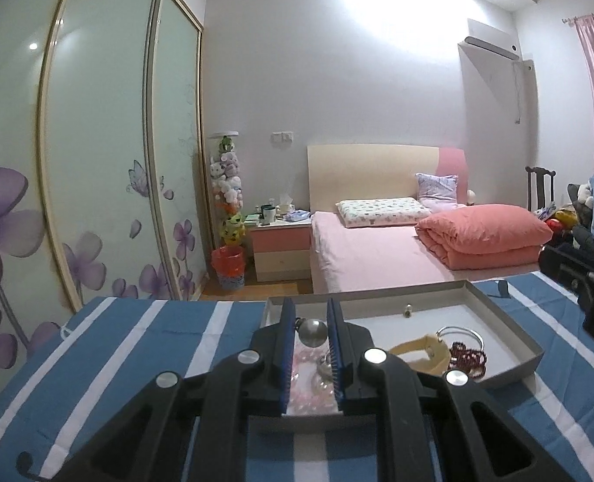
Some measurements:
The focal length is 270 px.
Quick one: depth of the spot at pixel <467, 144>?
209 cm

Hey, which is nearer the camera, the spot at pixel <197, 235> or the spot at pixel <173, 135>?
the spot at pixel <173, 135>

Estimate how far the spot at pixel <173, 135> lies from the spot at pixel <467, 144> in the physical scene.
254 cm

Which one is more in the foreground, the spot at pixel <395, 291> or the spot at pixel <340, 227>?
the spot at pixel <395, 291>

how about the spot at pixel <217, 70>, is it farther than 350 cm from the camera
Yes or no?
no

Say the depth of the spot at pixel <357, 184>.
215 cm

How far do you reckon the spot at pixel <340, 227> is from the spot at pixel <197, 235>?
110 cm

